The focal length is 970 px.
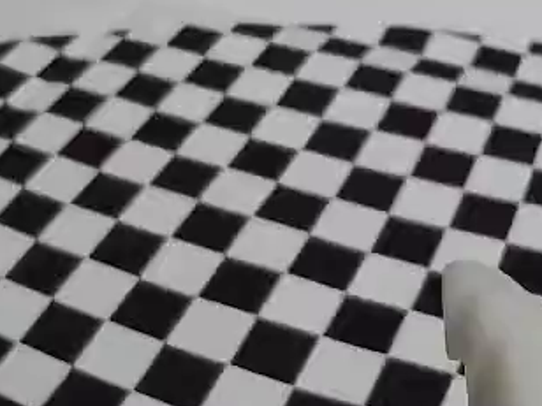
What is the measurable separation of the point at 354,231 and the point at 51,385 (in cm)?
11.1

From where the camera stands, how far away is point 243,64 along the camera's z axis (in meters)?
0.387

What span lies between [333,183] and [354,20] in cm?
11.2

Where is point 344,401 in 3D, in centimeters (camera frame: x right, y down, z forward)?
(1.9, 5.4, 25.7)

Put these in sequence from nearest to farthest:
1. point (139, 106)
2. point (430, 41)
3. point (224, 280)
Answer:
point (224, 280) → point (139, 106) → point (430, 41)

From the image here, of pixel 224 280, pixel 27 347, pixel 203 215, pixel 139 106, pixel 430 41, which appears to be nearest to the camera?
pixel 27 347

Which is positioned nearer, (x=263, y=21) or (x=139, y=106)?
(x=139, y=106)

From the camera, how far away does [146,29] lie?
0.410m

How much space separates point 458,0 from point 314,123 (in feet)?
0.384

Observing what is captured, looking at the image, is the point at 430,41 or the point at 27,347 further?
the point at 430,41

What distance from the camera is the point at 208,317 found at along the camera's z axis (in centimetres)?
28.3

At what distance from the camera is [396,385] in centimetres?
26.1

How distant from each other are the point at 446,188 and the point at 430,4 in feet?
0.429

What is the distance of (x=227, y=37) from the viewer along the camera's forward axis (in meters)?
0.404

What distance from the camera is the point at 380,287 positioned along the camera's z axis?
29.2 cm

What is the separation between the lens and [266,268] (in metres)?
0.298

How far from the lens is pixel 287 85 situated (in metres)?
0.375

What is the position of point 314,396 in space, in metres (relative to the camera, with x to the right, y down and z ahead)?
(0.011, 0.053, 0.259)

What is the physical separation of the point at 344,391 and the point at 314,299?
3.6cm

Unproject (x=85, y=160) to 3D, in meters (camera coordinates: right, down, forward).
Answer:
(-0.067, -0.014, 0.341)

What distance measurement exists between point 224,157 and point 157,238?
47 mm

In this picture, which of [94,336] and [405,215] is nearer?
[94,336]

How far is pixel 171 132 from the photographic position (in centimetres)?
35.3
